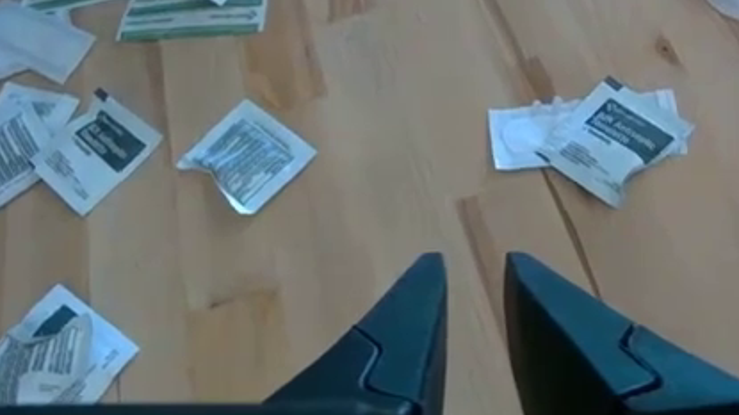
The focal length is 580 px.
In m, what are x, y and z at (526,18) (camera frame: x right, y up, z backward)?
(0.084, 0.102, -0.302)

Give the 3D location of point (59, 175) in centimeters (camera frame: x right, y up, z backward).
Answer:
(-16.0, 1.7, -31.7)

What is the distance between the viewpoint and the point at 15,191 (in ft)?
1.049

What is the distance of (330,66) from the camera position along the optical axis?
315mm

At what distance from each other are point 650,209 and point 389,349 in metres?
0.216

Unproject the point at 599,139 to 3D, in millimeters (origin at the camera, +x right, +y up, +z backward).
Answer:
(107, 32, -260)

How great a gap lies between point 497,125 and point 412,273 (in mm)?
197

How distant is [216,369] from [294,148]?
0.359 ft

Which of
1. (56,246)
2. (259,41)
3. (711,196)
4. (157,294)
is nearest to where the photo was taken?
(711,196)

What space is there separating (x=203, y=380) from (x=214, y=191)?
91mm

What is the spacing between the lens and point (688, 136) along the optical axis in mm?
256

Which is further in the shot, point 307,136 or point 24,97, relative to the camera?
point 24,97

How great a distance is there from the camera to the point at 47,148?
0.324 m

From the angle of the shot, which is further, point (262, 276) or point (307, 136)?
point (307, 136)

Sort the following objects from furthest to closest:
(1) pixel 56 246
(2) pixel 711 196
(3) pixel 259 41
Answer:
(3) pixel 259 41 → (1) pixel 56 246 → (2) pixel 711 196

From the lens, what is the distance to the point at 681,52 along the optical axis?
27.4 centimetres

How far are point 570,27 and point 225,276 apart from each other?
21.4cm

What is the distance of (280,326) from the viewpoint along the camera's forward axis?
26.3 cm

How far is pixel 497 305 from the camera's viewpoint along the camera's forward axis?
24.6cm

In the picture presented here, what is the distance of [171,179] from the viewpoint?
0.306 meters

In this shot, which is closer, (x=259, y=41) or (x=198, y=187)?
(x=198, y=187)

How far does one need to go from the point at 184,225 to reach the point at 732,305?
0.819 feet

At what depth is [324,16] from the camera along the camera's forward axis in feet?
1.083
